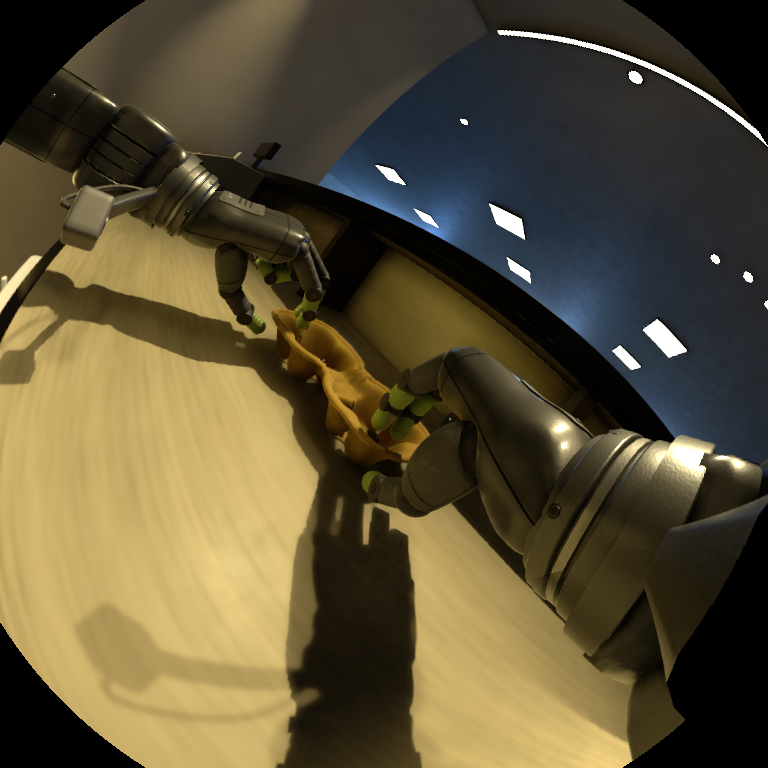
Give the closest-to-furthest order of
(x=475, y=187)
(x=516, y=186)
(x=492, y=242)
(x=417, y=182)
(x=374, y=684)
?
(x=374, y=684)
(x=516, y=186)
(x=475, y=187)
(x=417, y=182)
(x=492, y=242)

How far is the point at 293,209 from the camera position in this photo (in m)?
0.782

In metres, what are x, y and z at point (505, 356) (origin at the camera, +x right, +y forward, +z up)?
(0.205, 0.428, 0.046)

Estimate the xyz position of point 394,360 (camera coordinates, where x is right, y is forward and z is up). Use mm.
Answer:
(21, 541, 47)

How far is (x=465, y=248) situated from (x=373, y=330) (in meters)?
7.053

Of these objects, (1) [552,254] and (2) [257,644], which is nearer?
(2) [257,644]

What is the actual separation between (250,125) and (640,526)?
54.33 inches

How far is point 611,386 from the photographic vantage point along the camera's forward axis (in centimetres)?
22.6

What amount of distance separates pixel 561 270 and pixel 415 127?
2987 mm

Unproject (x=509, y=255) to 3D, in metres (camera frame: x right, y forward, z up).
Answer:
(2.478, 4.576, 2.537)

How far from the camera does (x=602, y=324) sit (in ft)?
11.931

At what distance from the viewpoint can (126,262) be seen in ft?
0.631

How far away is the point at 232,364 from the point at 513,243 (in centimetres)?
503.8

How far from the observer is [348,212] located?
44.8 cm

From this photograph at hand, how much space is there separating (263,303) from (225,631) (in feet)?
1.280

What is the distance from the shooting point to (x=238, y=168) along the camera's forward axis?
21.31 inches

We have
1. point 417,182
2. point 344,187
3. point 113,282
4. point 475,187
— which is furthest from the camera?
point 344,187

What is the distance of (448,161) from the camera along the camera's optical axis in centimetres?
277.2

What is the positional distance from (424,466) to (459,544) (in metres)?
0.162

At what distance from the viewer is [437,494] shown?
0.102 meters

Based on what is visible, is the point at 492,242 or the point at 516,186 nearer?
the point at 516,186

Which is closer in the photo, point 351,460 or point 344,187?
point 351,460

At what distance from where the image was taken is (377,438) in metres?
0.275
